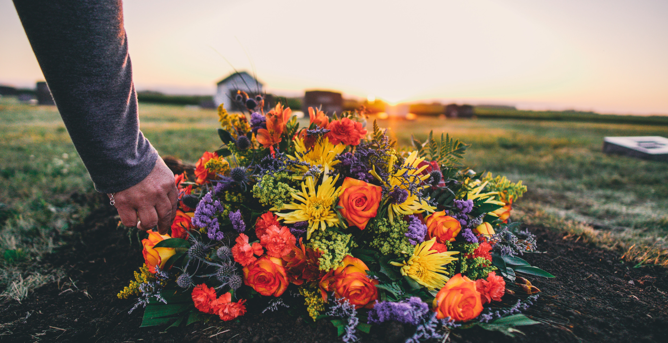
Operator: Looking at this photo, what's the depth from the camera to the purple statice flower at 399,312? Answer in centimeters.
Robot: 44.6
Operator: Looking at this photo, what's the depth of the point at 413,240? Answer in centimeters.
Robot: 51.0
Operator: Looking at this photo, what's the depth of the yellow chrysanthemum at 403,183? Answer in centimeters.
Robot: 52.5
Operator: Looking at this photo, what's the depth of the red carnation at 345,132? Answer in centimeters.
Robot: 55.0
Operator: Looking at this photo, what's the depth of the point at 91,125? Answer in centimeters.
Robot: 41.6
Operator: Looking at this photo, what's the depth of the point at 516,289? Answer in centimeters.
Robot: 54.7
